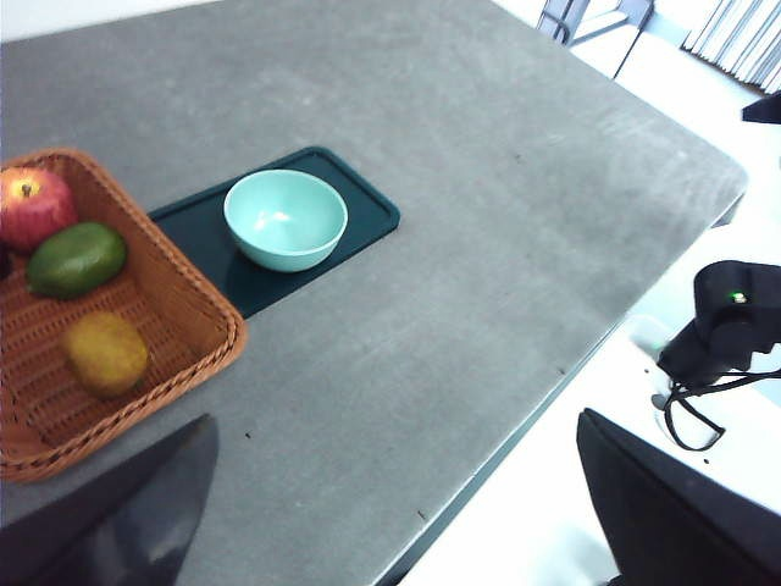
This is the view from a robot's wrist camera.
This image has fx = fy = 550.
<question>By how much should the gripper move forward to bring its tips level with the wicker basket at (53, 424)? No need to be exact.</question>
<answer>About 26 centimetres along the axis.</answer>
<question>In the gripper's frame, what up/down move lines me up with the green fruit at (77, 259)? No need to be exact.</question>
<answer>Go 7 centimetres down.</answer>
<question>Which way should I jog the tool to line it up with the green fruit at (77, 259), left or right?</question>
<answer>Going by the photo, left.</answer>
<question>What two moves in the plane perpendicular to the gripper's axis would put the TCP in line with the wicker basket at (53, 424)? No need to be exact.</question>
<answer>It's 27 centimetres left and 17 centimetres down.</answer>
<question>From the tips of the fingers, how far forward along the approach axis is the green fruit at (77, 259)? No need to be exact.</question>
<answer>35 centimetres.</answer>
